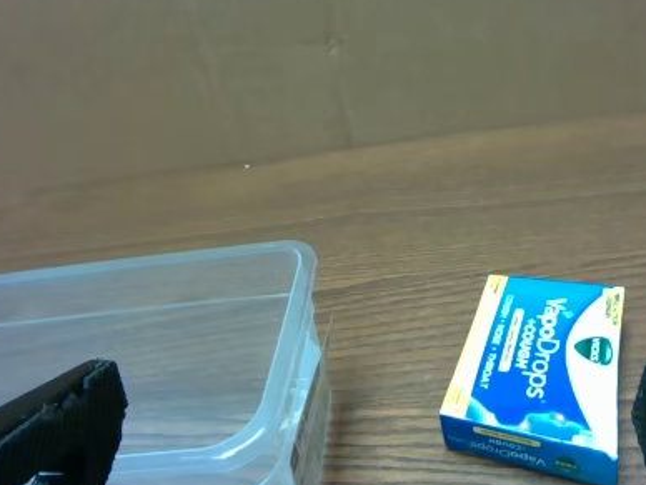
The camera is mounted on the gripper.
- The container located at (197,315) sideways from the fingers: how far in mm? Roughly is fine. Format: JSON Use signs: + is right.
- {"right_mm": -106}
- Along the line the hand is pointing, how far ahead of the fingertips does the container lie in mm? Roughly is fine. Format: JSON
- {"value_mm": 192}
